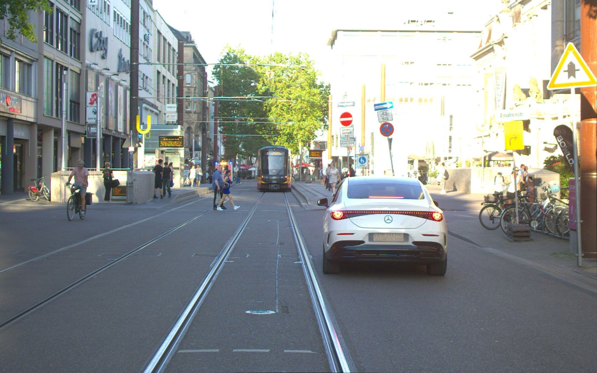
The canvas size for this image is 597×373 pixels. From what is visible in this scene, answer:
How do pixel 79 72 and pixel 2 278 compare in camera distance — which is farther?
pixel 79 72

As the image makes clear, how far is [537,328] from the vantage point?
10657mm

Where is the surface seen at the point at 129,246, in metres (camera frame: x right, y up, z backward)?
(-3.31, -1.26, -21.09)

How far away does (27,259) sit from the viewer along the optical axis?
1804 cm

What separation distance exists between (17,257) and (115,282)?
4.27 metres

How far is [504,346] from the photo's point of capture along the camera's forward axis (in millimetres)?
9561

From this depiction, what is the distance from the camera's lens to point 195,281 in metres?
14.8

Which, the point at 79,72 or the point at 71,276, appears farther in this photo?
the point at 79,72

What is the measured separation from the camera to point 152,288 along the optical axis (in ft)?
44.9

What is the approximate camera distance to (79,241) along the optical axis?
73.9 feet

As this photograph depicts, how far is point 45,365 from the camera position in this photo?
8.25m

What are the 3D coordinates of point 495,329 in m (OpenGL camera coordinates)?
(1.99, -1.45, -10.66)

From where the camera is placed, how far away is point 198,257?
18.8 m

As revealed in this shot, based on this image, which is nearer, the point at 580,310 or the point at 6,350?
the point at 6,350

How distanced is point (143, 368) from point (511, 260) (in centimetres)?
1193

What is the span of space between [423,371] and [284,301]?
14.6 ft

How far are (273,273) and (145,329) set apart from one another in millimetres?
5896

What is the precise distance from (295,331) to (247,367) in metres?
1.94

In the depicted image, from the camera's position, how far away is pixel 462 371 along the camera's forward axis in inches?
324

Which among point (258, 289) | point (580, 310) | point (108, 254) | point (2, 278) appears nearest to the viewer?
point (580, 310)

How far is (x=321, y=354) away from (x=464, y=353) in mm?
1218

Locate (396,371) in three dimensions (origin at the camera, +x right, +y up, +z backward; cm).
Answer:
(78, -145, -826)

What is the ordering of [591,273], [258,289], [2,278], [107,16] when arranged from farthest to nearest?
[107,16]
[591,273]
[2,278]
[258,289]
